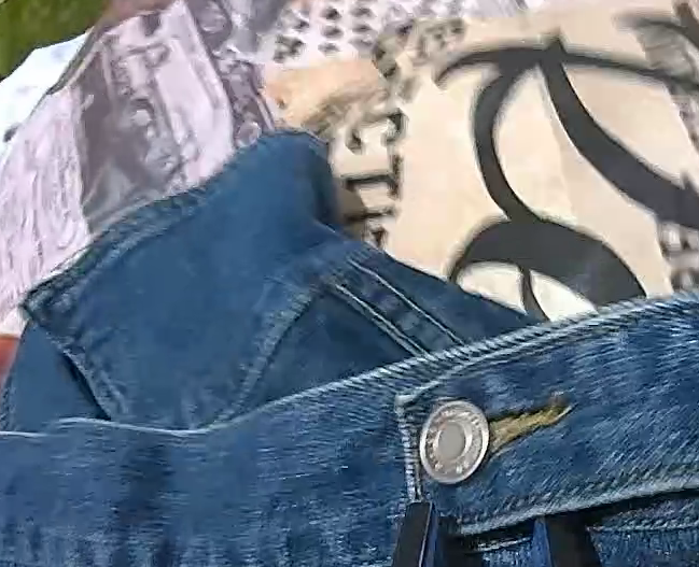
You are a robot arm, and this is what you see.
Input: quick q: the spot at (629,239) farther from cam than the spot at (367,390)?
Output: Yes
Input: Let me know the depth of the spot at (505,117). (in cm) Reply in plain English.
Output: It's roughly 20.3 centimetres from the lens.
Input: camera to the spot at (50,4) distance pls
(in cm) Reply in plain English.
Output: 137.8 centimetres from the camera.
